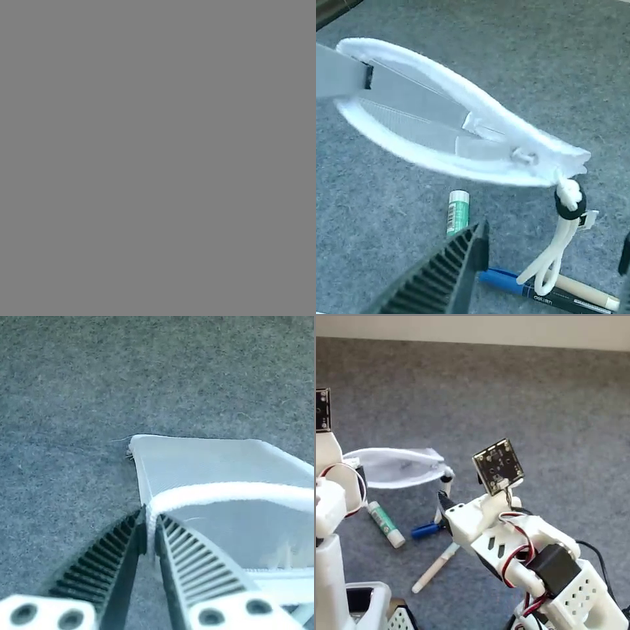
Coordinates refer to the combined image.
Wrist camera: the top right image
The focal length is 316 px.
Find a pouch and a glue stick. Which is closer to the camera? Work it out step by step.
Pouch: at (442, 134), depth: about 15.4 cm
Glue stick: at (456, 211), depth: about 29.7 cm
Comparison: 15.4 < 29.7
Answer: pouch
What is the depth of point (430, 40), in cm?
46.3
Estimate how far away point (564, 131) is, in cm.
33.9
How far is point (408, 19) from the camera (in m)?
0.50
